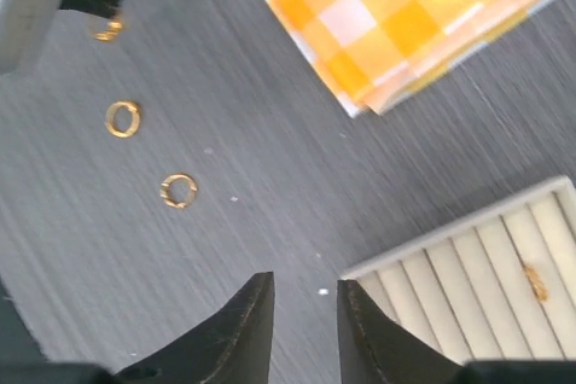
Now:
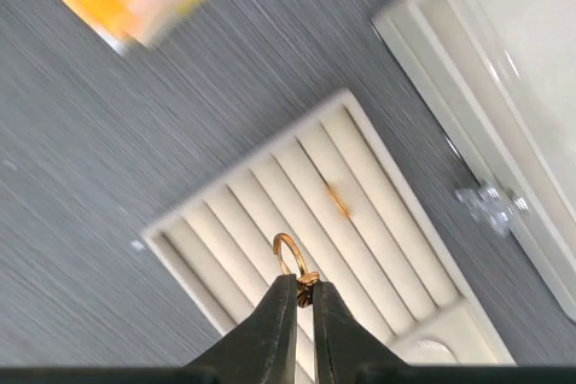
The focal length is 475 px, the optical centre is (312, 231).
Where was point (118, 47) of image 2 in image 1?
[354, 114]
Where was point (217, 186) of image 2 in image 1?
[415, 248]
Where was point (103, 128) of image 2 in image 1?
[319, 180]
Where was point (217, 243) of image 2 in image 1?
[404, 303]
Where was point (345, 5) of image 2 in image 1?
[566, 102]
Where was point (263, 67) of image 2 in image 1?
[476, 147]
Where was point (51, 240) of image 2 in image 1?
[248, 272]
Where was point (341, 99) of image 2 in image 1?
[553, 185]
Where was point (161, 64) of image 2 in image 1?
[383, 133]
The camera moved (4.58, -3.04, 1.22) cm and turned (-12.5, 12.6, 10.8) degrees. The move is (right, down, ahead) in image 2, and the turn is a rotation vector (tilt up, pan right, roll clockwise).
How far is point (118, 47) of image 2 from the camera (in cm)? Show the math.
Same point in image 1: (354, 114)
Lens distortion: small
Corrected for the turn = (354, 114) rotated by (12.5, -12.6, -10.8) degrees = (213, -2)
Parallax in x = 213 - 118 = 95 px
Pixels from centre = 213 - 312 = -99 px
Depth = (focal length × move right - pixels from centre × move ahead) / parallax = (475 × 4.58 - (-99) × 1.22) / 95 = (2175.5 - (-120.78)) / 95 = 2296.28 / 95 = 24.2 cm
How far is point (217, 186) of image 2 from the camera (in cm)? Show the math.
Same point in image 1: (415, 248)
Lens distortion: small
Corrected for the turn = (415, 248) rotated by (12.5, -12.6, -10.8) degrees = (302, 135)
Parallax in x = 302 - 217 = 85 px
Pixels from centre = 302 - 312 = -10 px
Depth = (focal length × move right - pixels from centre × move ahead) / parallax = (475 × 4.58 - (-10) × 1.22) / 85 = (2175.5 - (-12.2)) / 85 = 2187.7 / 85 = 25.7 cm
